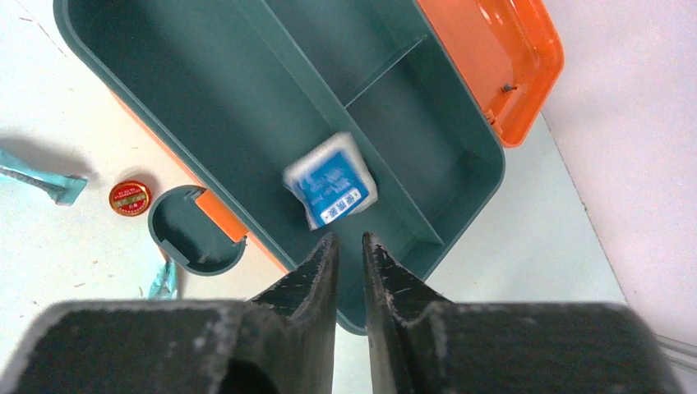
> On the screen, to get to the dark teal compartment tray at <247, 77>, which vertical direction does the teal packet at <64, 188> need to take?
Up
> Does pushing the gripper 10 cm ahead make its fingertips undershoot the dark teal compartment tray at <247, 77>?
No
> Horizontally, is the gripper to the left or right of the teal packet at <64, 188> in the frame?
Right
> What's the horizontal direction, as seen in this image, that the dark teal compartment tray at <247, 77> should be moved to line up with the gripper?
Right
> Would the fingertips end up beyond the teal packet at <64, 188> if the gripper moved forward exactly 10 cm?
Yes
